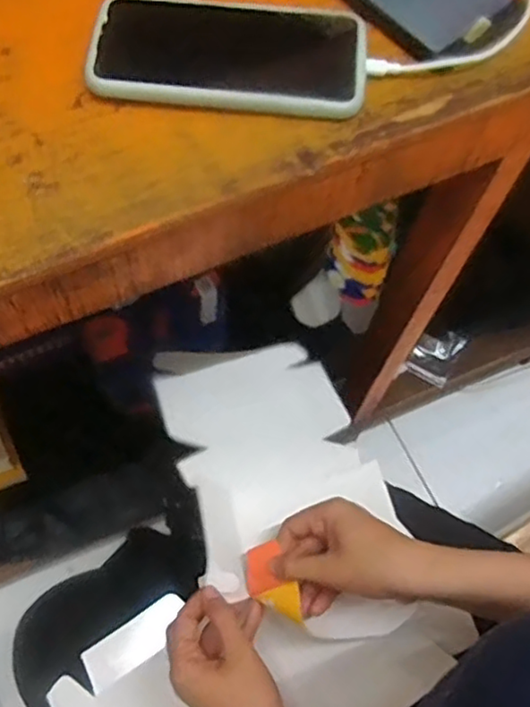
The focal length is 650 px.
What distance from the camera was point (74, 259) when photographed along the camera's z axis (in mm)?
364

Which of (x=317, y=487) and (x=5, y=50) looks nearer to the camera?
(x=5, y=50)

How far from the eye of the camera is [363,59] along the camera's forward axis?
42.8 centimetres

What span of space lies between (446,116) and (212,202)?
157mm

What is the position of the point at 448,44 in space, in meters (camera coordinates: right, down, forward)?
(0.113, -0.194, 0.437)

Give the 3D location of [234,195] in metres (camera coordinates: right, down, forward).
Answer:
(-0.020, -0.092, 0.389)

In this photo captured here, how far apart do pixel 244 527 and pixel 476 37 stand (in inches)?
15.22

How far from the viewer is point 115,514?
1.009 m

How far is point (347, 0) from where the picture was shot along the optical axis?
0.461m

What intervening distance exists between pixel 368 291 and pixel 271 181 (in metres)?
0.642

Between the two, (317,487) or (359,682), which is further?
(317,487)

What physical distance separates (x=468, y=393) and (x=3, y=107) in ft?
3.344

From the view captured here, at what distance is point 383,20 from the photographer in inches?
17.73

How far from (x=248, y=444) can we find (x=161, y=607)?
0.535 feet

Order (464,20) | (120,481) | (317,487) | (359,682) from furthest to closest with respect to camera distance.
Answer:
1. (120,481)
2. (317,487)
3. (359,682)
4. (464,20)

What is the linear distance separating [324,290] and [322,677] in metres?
0.711

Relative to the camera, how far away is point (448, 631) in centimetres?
50.4

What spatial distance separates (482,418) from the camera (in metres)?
1.243

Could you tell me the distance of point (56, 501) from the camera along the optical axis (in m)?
0.994

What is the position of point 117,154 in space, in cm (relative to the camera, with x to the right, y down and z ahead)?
(-9.1, -11.9, 39.2)

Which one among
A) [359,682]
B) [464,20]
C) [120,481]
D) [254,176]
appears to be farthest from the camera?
[120,481]

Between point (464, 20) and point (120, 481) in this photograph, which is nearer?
point (464, 20)

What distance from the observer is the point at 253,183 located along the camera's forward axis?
39.1 centimetres
